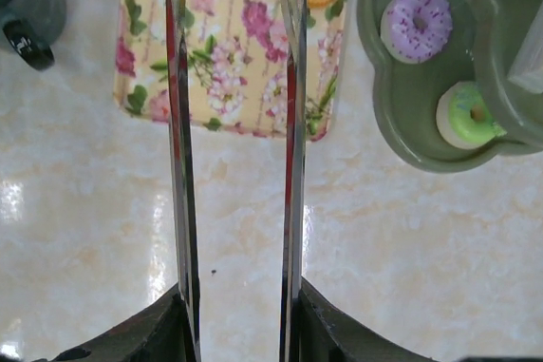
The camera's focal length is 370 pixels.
How much farther forward along the gripper's axis is the purple doughnut than the fingertips? Measure in mm. Tell me briefly.
Answer:
Still 308 mm.
L/R offset to the purple doughnut from the tips? Measure in mm. Tell me briefly.
Answer:
Estimate: 167 mm right.
